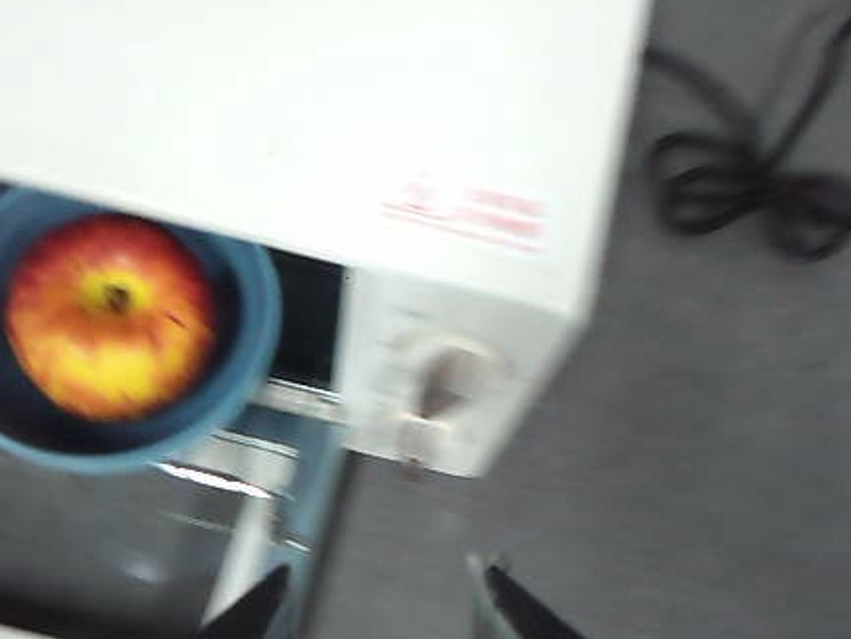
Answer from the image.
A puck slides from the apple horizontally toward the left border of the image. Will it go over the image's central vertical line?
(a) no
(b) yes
a
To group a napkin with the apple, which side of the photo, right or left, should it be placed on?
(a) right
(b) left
b
